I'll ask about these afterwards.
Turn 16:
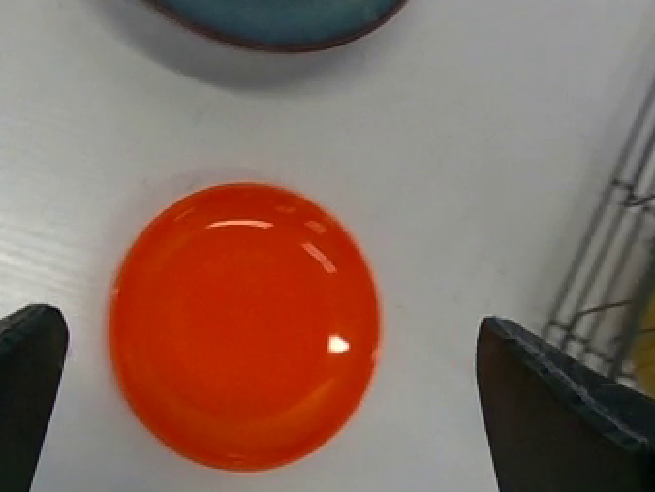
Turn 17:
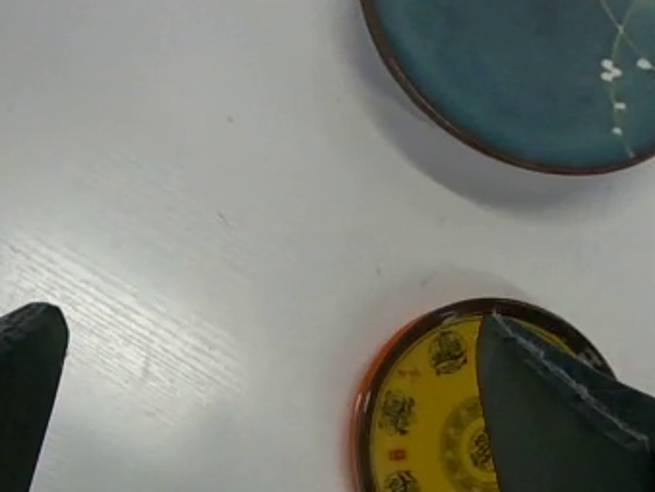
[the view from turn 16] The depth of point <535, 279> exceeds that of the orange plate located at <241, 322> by 88 mm.
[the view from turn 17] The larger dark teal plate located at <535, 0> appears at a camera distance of 447 mm.
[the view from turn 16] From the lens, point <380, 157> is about 457 mm away.
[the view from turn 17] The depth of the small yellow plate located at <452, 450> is 394 mm.
